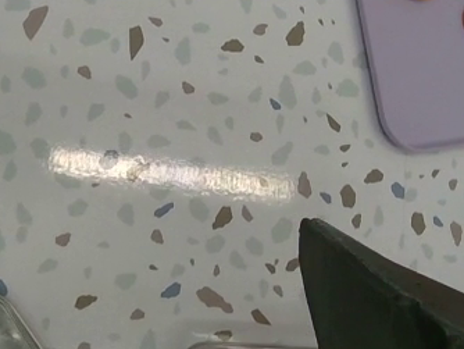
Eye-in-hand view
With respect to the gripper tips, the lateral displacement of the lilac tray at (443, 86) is 254 millimeters to the right.
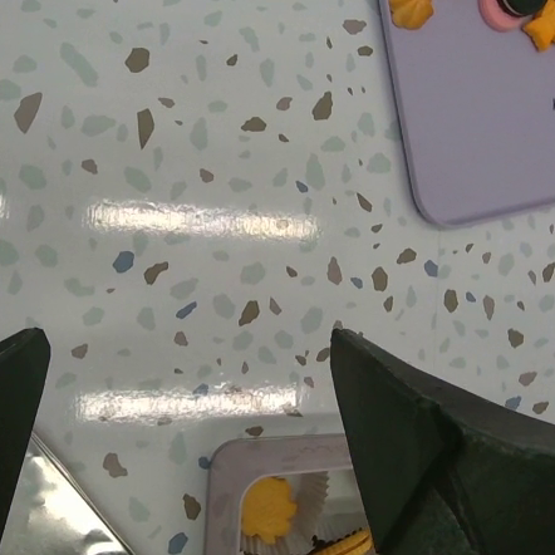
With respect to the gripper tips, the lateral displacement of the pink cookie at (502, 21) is 251 millimeters to the right.
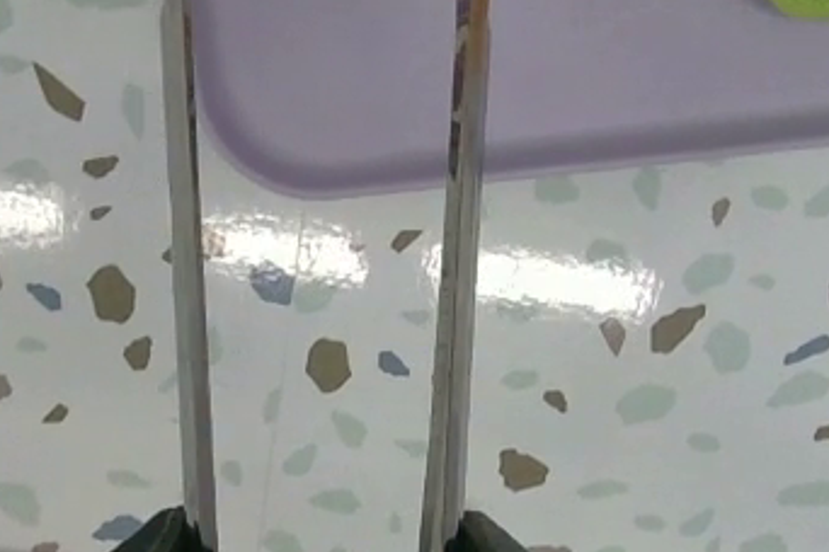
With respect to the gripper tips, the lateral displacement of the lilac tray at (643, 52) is 87 millimeters to the right.
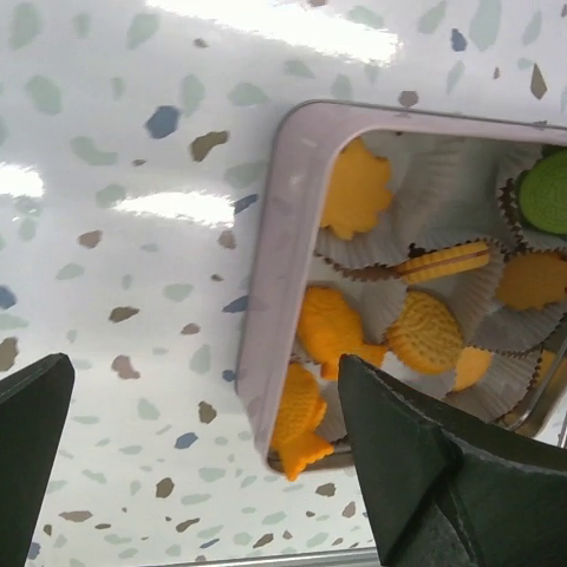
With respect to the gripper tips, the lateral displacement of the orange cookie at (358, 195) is 69 millimeters to the right.
